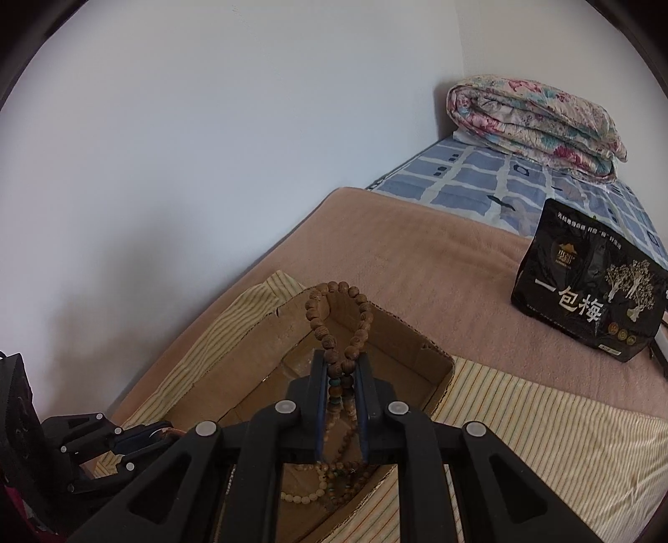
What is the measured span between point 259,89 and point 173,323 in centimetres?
39.1

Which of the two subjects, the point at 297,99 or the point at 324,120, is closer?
the point at 297,99

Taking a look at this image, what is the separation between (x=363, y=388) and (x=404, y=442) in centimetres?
3.0

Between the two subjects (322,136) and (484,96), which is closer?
(322,136)

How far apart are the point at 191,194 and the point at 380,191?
1.364ft

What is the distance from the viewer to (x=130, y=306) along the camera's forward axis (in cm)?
27.7

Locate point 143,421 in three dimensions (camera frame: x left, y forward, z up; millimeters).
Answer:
(266, 245, -181)

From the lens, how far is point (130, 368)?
11.65 inches

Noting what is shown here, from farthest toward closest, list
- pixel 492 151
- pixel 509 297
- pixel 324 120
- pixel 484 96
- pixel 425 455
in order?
pixel 492 151, pixel 484 96, pixel 324 120, pixel 509 297, pixel 425 455

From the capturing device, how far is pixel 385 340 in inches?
9.96

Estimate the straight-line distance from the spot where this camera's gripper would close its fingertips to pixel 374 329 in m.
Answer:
0.135

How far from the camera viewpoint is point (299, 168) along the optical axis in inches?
16.84

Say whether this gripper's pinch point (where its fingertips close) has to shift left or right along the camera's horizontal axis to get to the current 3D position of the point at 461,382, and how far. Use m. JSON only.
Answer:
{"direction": "right", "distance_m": 0.130}

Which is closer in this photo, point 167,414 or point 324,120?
point 167,414

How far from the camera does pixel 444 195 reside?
1.679ft

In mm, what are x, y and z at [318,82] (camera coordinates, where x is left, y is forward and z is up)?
(32, 361, 385)

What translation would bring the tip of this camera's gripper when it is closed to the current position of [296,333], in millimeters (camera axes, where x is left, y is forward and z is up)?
(46, 154, -12)

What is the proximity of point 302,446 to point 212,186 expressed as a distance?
0.359 m

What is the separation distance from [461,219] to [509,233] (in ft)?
0.308

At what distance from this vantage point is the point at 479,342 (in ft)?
0.857

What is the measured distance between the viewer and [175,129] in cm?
23.3

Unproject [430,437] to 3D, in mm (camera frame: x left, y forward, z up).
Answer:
(-28, 64, -44)

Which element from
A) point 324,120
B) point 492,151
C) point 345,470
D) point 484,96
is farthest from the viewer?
point 492,151

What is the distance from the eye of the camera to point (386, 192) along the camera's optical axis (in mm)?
555

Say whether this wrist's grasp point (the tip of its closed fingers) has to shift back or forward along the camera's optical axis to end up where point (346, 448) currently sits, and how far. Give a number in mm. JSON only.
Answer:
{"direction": "forward", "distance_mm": 77}

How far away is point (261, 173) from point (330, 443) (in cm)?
38.7

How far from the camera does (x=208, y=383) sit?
218 mm
